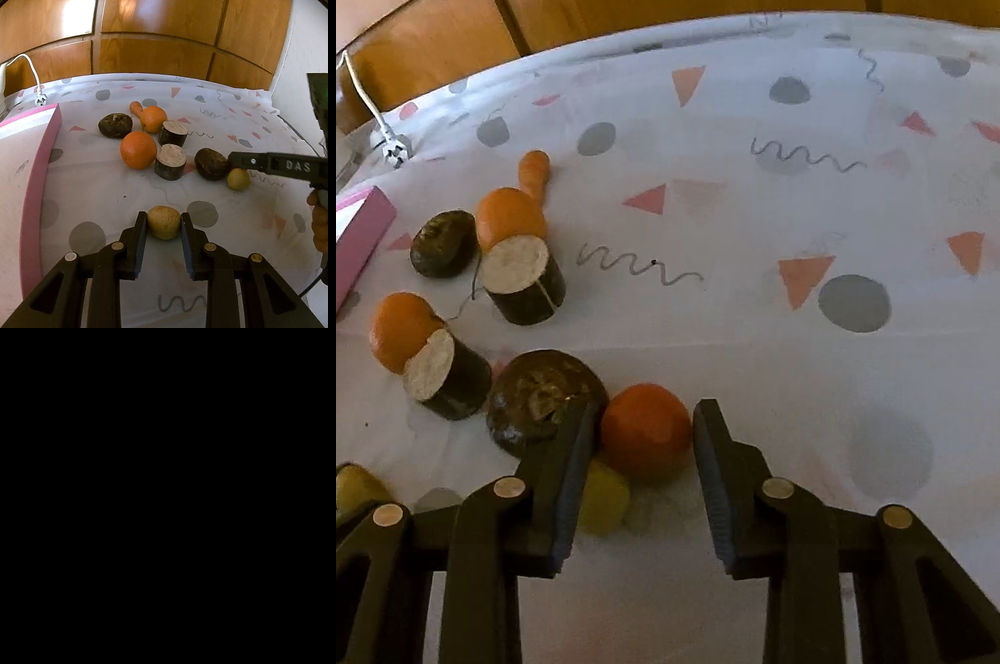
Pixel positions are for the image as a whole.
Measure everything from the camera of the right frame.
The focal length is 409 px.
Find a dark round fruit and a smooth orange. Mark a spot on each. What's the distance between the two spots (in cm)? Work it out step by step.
Dark round fruit: at (546, 409), depth ~ 12.8 cm
Smooth orange: at (648, 436), depth ~ 11.1 cm
Gap in the image plane ~ 3.3 cm
Depth gap = 12.8 - 11.1 = 1.7 cm
Straight-line distance = sqrt(gap in the image plane**2 + depth gap**2) = sqrt(3.3**2 + 1.7**2) = 3.7 cm
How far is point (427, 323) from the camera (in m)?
0.167
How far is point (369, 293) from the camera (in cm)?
23.3
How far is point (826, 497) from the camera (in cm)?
10.6
